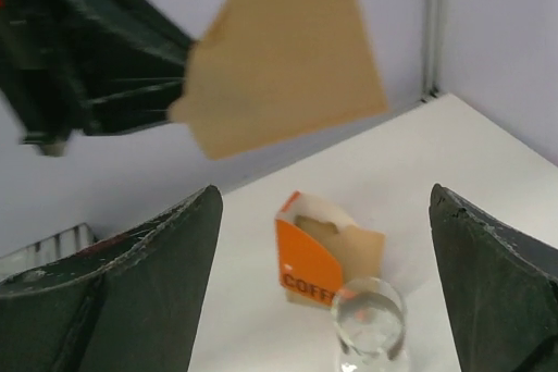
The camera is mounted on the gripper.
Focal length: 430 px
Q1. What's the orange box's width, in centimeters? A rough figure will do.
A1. 13 centimeters

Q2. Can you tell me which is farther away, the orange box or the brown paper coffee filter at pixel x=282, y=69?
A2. the orange box

